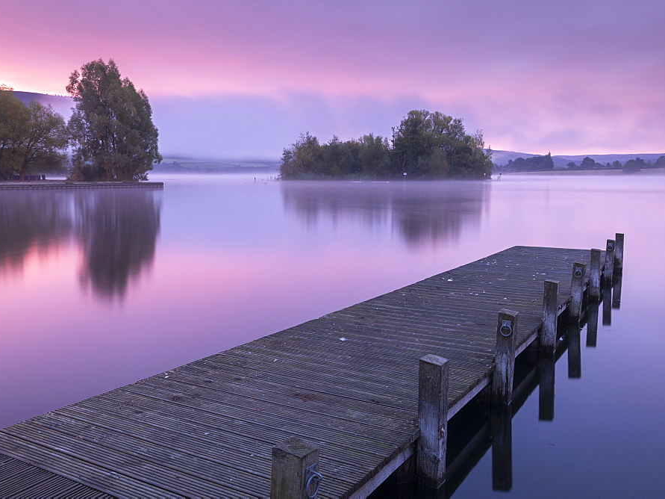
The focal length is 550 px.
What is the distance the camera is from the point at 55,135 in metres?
63.7

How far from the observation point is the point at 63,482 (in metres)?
3.67

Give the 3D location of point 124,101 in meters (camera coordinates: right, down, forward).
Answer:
(-24.23, -17.15, 64.26)

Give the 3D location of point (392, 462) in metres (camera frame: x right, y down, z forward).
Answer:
(0.45, 1.62, 4.20)

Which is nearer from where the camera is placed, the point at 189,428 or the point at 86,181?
the point at 189,428

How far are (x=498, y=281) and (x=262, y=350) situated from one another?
6330mm

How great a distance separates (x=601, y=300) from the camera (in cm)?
1327

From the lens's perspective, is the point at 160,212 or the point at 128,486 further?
the point at 160,212

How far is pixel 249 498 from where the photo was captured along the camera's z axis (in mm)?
3536

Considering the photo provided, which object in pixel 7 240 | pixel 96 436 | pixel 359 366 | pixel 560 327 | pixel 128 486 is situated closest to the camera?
pixel 128 486

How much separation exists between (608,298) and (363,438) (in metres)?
11.2

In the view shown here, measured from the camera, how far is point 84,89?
64.4 metres

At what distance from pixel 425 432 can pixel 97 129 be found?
65838mm

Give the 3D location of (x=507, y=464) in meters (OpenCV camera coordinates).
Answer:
(1.89, 2.31, 5.98)

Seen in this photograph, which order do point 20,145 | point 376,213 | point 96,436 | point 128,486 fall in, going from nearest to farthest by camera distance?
point 128,486 → point 96,436 → point 376,213 → point 20,145

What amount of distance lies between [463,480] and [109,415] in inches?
135

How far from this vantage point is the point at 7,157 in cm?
6012

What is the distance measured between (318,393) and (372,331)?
2321mm

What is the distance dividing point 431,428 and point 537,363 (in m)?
4.80

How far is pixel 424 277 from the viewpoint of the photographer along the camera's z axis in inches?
596

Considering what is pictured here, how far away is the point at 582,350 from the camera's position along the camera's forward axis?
9731mm

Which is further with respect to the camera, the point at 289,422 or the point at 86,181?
the point at 86,181

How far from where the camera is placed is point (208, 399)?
506 cm
